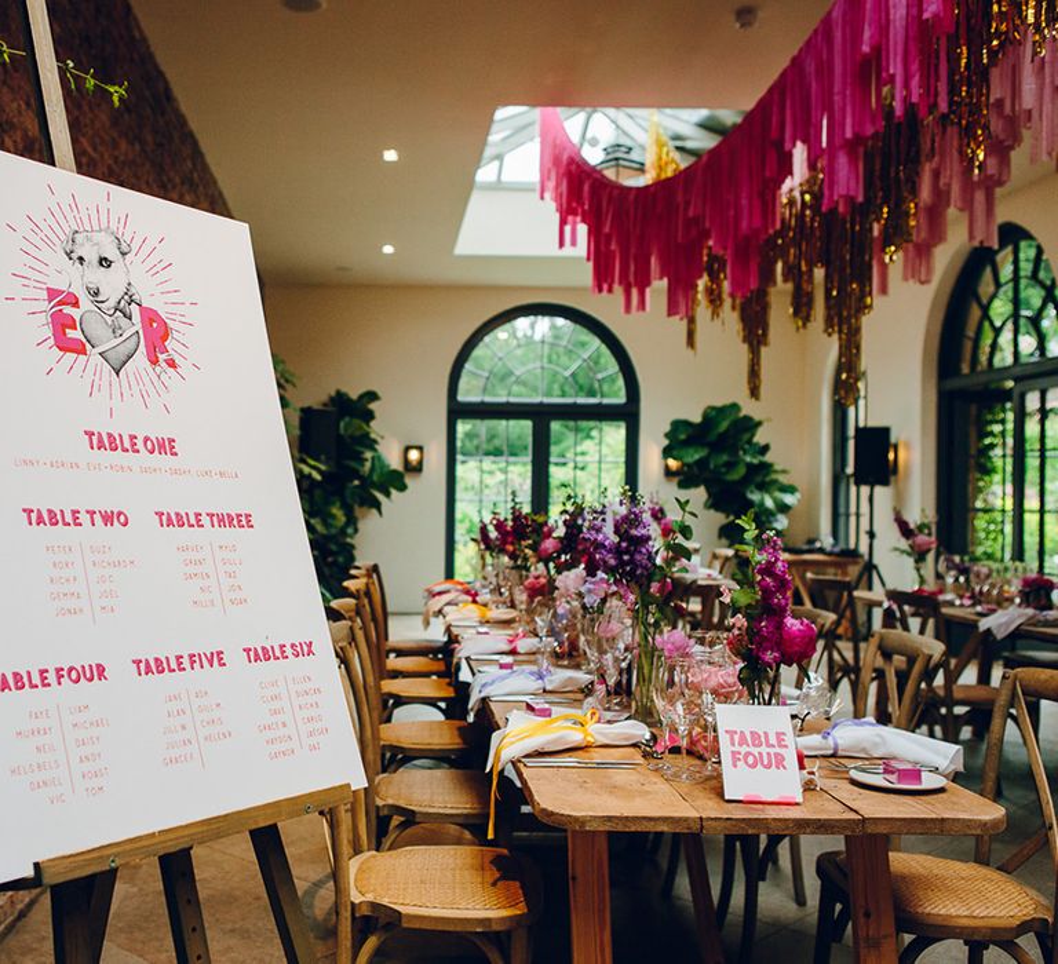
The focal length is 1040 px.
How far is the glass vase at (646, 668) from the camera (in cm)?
268.9
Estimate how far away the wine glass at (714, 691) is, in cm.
228.1
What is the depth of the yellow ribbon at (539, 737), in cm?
238.9
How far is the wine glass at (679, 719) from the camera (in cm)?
230.5
